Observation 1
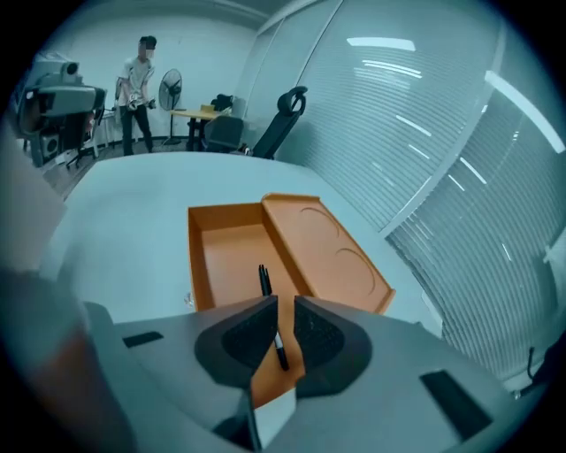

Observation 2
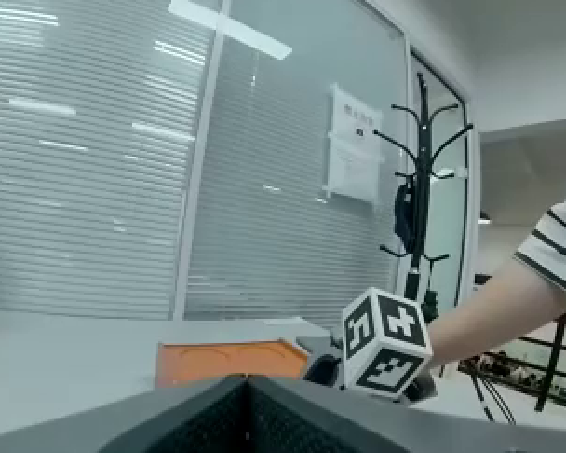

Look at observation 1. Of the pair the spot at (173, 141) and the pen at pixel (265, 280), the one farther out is the spot at (173, 141).
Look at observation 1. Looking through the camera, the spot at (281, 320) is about 0.16 m away.
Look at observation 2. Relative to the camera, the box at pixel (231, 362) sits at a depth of 0.42 m.
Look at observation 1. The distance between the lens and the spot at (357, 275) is 0.19 m.
